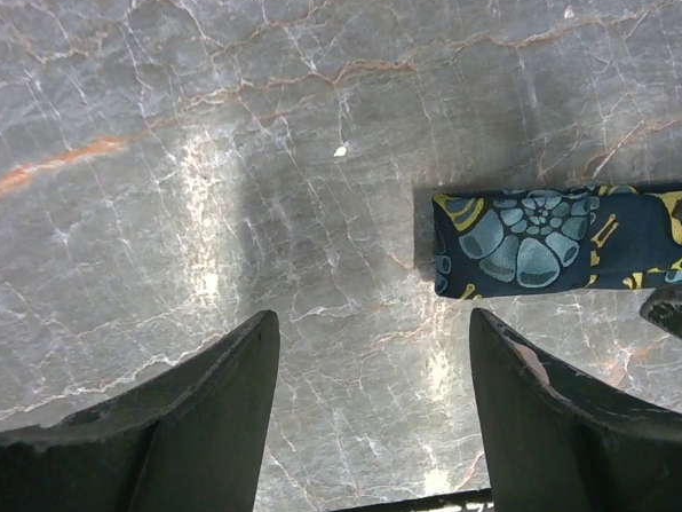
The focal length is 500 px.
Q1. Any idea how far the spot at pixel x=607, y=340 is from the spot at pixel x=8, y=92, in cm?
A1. 26 centimetres.

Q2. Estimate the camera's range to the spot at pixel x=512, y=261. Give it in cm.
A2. 17 centimetres.

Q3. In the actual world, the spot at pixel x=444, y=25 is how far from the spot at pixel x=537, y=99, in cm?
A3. 5 centimetres.

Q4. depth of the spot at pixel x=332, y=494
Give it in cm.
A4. 22 centimetres.

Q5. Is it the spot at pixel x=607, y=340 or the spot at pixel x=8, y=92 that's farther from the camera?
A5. The spot at pixel x=607, y=340.

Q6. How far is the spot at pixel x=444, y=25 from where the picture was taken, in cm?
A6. 19 centimetres.

